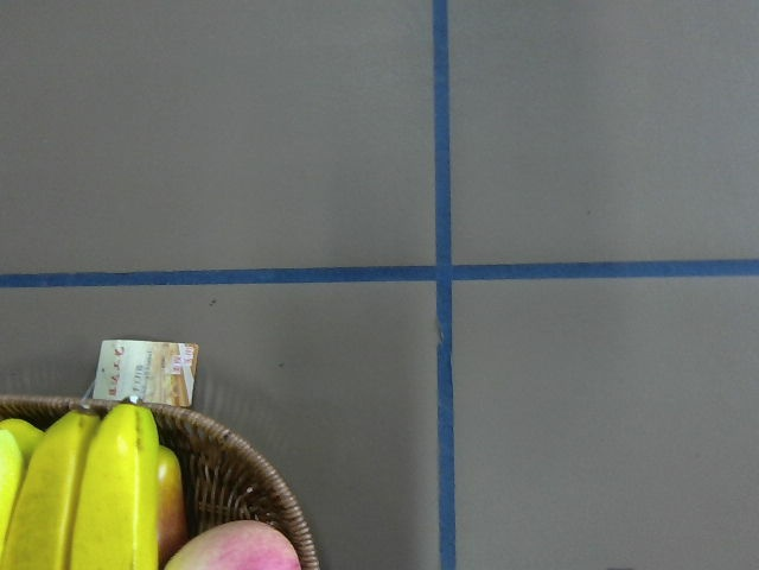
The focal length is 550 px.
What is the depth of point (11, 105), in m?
0.416
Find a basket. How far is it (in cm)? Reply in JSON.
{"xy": [230, 481], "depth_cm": 35.5}
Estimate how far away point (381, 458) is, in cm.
35.6
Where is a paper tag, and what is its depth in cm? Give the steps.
Location: (151, 371)
Edges: (97, 367), (193, 375)
Size in the image = √((193 − 97)² + (375 − 367)²) = 96 px
Real size ≈ 7.0 cm
Distance = focal length × real size ÷ size in the image = 550 × 7.0 ÷ 96 = 40.1 cm
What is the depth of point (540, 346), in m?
0.349
